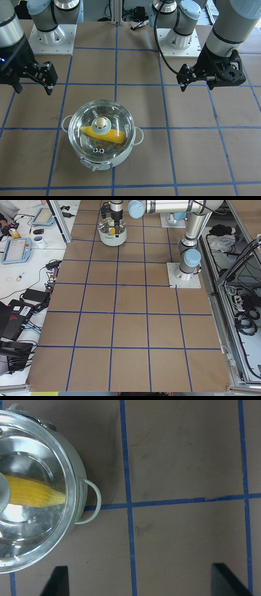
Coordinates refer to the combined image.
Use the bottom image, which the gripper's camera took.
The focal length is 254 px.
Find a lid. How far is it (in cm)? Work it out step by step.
Location: (24, 449)
Edge pixels: (9, 411), (9, 571)
Size in the image = 571 - 411 = 160 px
Real size ~ 23.0 cm
Depth = focal length * real size / size in the image = 254 * 23.0 / 160 = 36.5 cm
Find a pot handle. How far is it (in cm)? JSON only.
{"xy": [90, 503], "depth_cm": 50.0}
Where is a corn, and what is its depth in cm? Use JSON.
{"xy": [32, 491], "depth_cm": 38.8}
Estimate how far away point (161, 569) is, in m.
0.507
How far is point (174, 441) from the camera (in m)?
0.502
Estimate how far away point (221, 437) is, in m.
0.502
